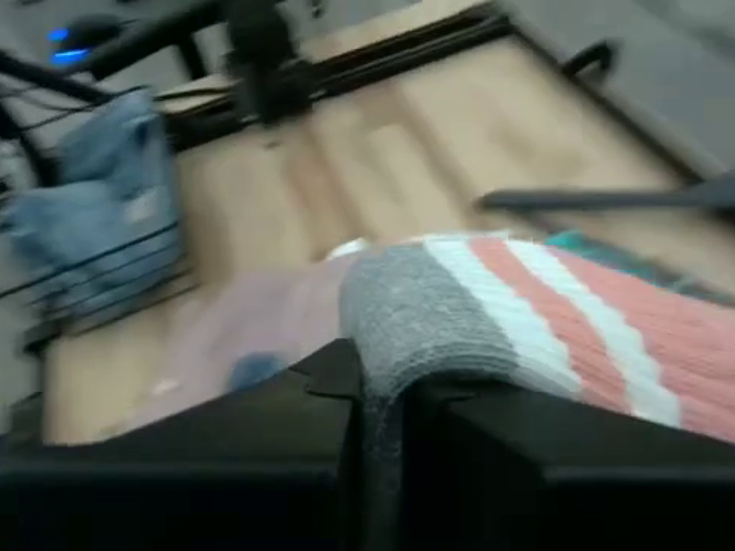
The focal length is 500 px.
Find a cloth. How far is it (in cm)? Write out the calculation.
Location: (72, 221)
Endpoints: (29, 271), (171, 164)
Apparent size = √((171 − 29)² + (271 − 164)²) = 178 px
True size ≈ 19.8 cm
Distance from the camera = focal length × true size ÷ apparent size = 500 × 19.8 ÷ 178 = 55.6 cm
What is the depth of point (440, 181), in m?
0.613
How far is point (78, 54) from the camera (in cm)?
87.2
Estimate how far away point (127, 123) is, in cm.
59.5
